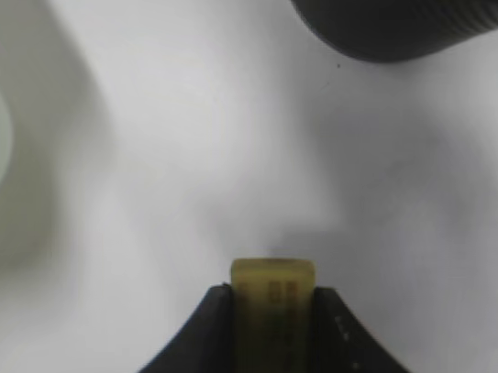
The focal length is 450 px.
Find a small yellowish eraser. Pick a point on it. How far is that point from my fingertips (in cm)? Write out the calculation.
Where the fingertips would meet: pixel (271, 332), depth ≈ 12.0 cm
Small yellowish eraser: pixel (271, 323), depth ≈ 11.0 cm
Ahead = object depth - fingertip depth = 11.0 - 12.0 = -1.0 cm
Right of the fingertips ≈ 0.0 cm
Down from the fingertips ≈ -0.5 cm
Straight-line distance = √(ahead² + right² + down²) = √((-1.0)² + 0.0² + (-0.5)²) = 1.1 cm
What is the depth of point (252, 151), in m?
0.17
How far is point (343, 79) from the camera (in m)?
0.16
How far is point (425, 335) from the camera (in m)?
0.18
